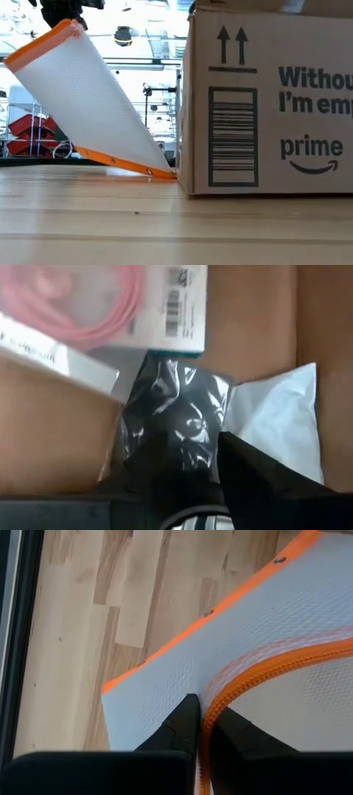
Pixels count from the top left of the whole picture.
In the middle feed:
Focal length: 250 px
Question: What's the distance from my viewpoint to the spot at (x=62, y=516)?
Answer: 3.5 cm

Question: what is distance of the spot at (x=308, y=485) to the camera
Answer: 6.2 cm

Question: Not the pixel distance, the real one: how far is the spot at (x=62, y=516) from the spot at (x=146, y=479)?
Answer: 3.0 cm

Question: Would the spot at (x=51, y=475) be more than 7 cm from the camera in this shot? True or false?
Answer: True

